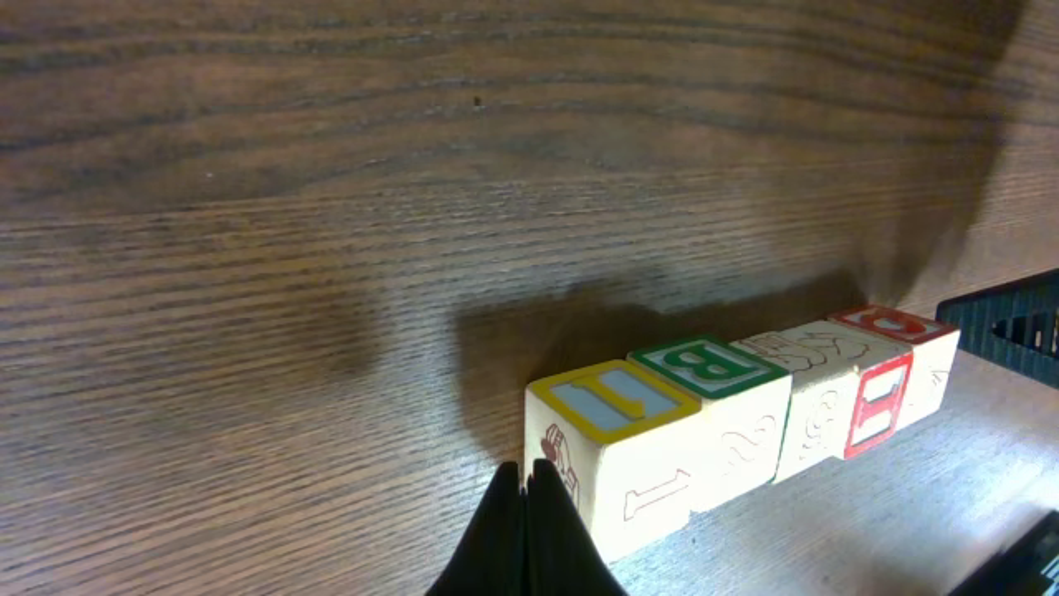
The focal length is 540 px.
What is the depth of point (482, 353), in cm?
11.9
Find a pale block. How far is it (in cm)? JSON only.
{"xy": [740, 386], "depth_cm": 12.5}
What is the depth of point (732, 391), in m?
0.123
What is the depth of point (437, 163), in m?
0.103
